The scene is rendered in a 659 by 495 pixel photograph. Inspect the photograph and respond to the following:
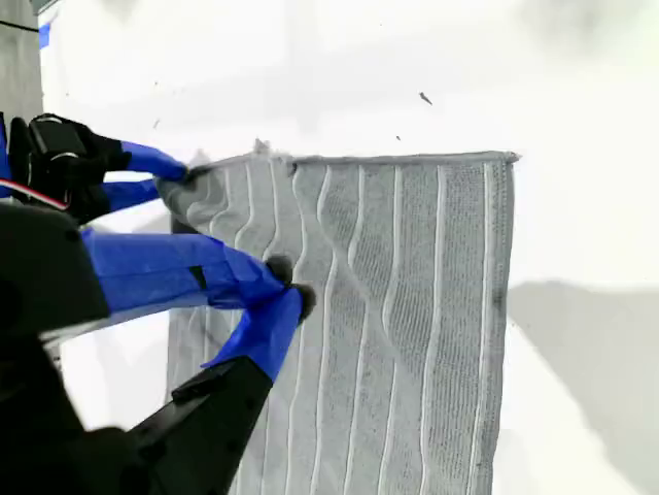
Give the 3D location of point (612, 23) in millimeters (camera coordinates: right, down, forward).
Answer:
(100, -80, 165)

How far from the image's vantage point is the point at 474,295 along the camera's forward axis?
0.212 metres

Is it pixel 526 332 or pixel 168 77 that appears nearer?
pixel 526 332

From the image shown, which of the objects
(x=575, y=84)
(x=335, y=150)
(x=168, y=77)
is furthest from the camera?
(x=168, y=77)

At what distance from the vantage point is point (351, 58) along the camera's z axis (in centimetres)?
24.1

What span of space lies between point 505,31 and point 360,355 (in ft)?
0.564

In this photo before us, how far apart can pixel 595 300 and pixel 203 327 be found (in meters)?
0.291

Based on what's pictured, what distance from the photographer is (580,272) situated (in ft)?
0.620

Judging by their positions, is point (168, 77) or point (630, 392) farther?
point (168, 77)

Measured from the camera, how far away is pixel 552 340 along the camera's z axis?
0.199m

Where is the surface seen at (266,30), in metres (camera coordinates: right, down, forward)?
(-0.040, -0.131, 0.284)

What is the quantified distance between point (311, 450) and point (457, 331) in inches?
5.44

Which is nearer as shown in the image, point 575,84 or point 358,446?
point 575,84

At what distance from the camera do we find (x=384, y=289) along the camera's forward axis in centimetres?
24.4

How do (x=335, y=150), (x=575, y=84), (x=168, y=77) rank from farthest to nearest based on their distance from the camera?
1. (x=168, y=77)
2. (x=335, y=150)
3. (x=575, y=84)

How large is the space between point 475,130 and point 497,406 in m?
0.123

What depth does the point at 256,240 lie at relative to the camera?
307mm

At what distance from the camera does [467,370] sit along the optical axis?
217 mm

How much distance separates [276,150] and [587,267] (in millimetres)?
187

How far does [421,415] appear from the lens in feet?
0.771

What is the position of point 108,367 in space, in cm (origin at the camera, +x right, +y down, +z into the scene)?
(-25.5, 13.7, 53.2)

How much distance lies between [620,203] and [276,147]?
0.191 m

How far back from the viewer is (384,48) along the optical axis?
0.747 ft
